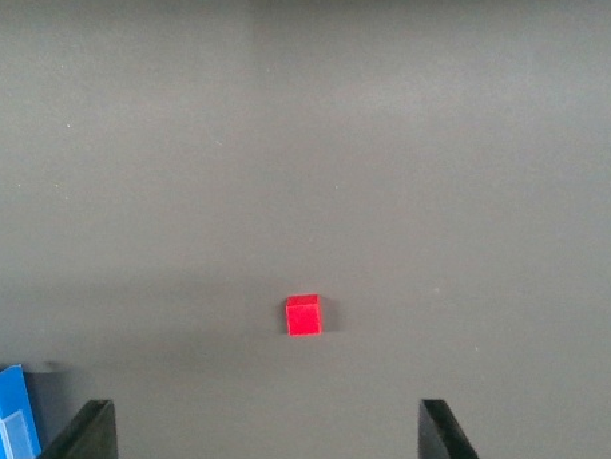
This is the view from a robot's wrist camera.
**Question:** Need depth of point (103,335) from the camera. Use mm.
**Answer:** 615 millimetres.

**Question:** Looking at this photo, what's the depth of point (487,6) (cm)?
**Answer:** 54.4 centimetres.

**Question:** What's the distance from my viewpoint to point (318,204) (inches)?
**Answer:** 23.0 inches.

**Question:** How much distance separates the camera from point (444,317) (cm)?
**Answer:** 60.2 centimetres.

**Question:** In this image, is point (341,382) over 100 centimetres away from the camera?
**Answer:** No.

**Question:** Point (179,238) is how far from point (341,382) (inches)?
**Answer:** 10.1 inches.

